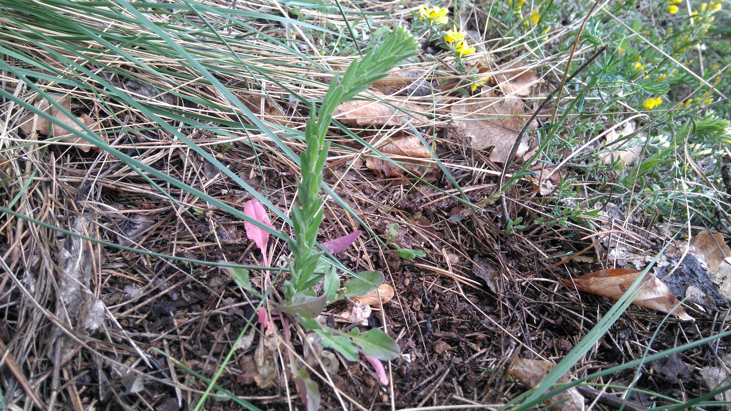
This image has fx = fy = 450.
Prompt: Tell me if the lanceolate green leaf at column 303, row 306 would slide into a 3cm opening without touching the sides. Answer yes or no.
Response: Yes.

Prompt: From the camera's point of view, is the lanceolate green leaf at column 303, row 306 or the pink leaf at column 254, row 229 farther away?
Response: As for the pink leaf at column 254, row 229 and the lanceolate green leaf at column 303, row 306, the farther away is the pink leaf.

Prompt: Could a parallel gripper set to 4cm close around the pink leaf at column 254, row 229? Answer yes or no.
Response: Yes.

